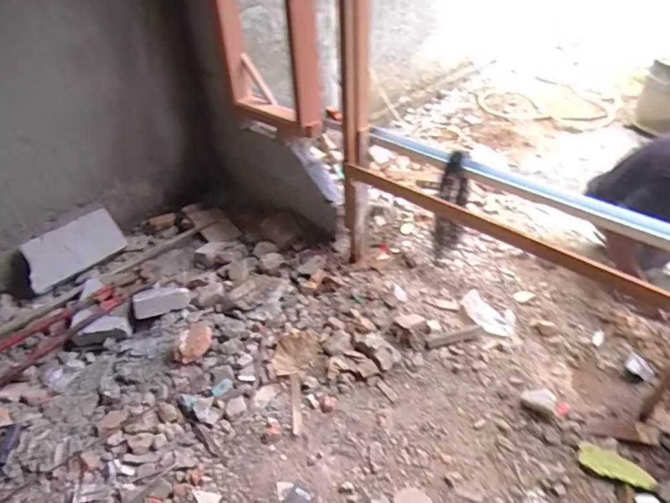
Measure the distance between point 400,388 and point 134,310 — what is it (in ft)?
3.282

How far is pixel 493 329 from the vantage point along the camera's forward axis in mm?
1677

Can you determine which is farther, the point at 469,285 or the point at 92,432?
the point at 469,285

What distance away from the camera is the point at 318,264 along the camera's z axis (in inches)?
74.52

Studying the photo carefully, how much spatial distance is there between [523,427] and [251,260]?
1.179 metres

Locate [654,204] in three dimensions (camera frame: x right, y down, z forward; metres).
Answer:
(1.077, -0.158, 1.580)

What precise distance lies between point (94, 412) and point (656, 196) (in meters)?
1.962

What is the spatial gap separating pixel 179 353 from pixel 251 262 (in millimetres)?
504

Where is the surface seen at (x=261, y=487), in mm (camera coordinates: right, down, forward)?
(-202, 649, 1289)

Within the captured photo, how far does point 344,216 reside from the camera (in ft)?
6.401

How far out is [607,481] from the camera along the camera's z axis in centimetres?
123.6

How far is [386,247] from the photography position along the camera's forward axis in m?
2.046

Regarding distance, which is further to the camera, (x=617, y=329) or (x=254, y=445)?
(x=617, y=329)

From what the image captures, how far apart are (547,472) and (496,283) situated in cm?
73.0

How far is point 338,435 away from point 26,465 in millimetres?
898

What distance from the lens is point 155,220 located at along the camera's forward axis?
220.3 cm

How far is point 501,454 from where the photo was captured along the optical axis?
1325 mm

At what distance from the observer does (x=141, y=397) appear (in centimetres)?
150.1

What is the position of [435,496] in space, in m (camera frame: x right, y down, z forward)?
(0.267, 0.653, 1.250)

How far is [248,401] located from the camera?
4.873 feet

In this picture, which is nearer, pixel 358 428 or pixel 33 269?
pixel 358 428

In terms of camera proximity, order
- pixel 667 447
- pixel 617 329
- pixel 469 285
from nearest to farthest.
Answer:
pixel 667 447
pixel 617 329
pixel 469 285

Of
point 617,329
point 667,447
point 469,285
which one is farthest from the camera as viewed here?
point 469,285
